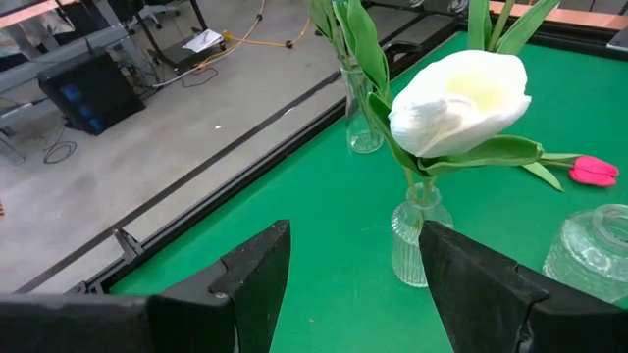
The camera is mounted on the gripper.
### I'm curious how wide the white tulip at x=463, y=99 is. Tell me briefly.
It's about 2.7 centimetres across.

### Distance, the white tulip at x=463, y=99 to the pink tulip at x=592, y=172? Tell me briefly.
They're about 43.6 centimetres apart.

### What's the camera depth reading for the pink tulip at x=592, y=172? Tell me briefly.
39.2 centimetres, roughly.

